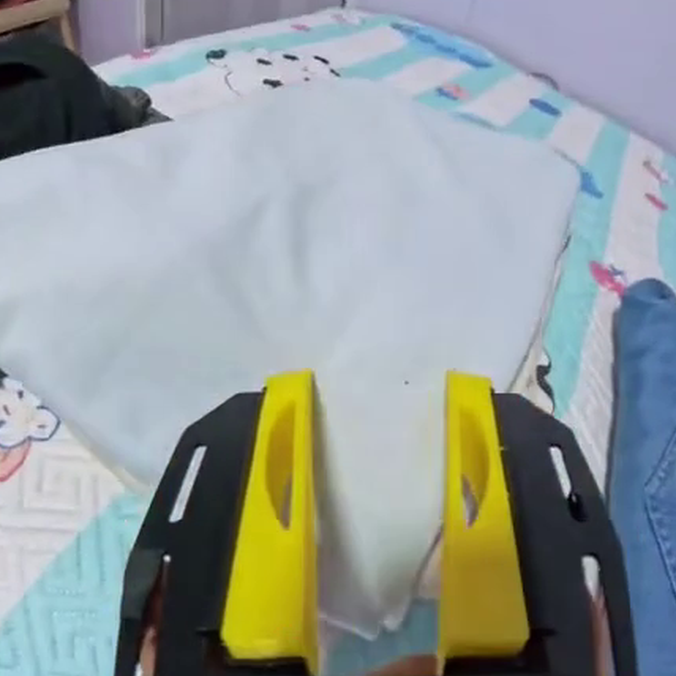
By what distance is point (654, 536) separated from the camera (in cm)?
18.2

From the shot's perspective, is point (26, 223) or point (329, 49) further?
point (329, 49)

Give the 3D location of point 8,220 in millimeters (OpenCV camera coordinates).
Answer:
(-175, -65, 200)

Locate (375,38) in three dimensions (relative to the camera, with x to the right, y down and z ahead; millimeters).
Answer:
(60, -592, 780)

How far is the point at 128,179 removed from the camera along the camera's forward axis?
9.25 inches

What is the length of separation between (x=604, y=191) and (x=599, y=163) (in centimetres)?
10.3

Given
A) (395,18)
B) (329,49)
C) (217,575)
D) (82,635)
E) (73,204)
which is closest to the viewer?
(217,575)

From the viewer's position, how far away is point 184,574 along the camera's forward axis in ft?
0.220

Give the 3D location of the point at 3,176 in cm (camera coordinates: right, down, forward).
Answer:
(-19.0, -9.5, 20.8)

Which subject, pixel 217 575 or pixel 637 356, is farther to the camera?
pixel 637 356

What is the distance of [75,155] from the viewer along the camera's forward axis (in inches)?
9.04

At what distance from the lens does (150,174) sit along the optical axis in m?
0.240

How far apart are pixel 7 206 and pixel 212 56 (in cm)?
50.1

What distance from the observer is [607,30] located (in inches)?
27.71

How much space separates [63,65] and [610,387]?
0.534 meters

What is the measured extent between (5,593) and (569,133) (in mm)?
888

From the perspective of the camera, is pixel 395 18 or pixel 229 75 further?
pixel 395 18

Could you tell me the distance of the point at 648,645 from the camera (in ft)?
0.474

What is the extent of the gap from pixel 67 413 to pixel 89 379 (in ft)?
0.063

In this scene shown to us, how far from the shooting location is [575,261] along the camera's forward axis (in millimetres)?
403

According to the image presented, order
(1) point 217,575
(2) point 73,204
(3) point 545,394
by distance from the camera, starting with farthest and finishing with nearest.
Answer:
(3) point 545,394 > (2) point 73,204 > (1) point 217,575

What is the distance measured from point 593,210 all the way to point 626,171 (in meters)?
0.222

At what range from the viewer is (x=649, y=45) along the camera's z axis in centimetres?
66.8
